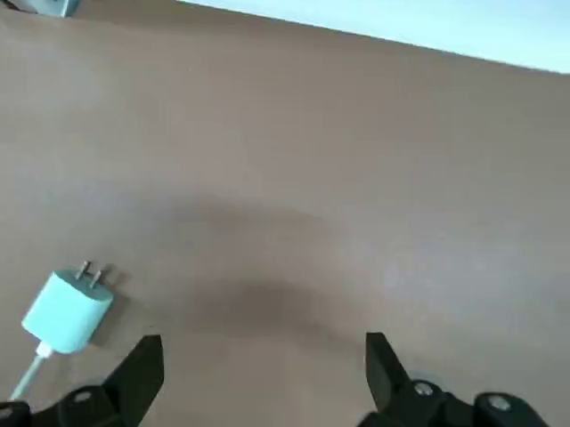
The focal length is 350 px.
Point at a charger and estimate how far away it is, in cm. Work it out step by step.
Pixel: (67, 310)
Endpoints: (25, 315), (80, 349)
Apparent span = sqrt((80 - 25)^2 + (349 - 315)^2) = 65 px
Real span: about 4.3 cm
Depth = focal length * real span / apparent span = 350 * 4.3 / 65 = 23.2 cm
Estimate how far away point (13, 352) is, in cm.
26.5
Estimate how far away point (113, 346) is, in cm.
25.8
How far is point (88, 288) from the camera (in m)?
0.248
